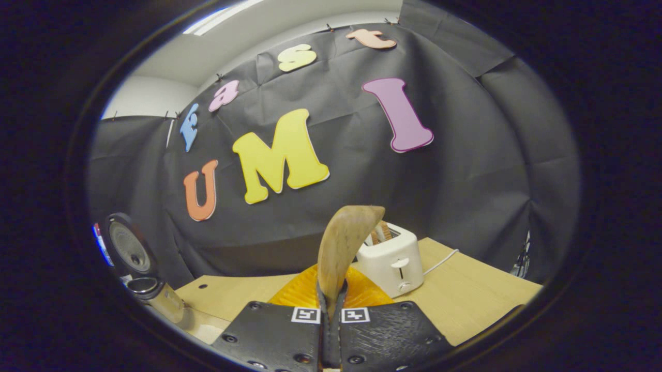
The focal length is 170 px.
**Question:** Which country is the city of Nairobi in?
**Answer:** Nairobi is in Kenya.

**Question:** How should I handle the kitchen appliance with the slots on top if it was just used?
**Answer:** Let it cool first, and keep your hands away from the hot slots.

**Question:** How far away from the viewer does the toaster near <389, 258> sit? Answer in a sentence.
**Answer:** The toaster near <389, 258> is at a depth of 12 inches.

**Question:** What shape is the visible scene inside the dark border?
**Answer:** Roughly oval

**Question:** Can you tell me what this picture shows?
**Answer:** A gripper holds a curved wooden object above a table with a white toaster, in front of a black backdrop decorated with colorful letters.

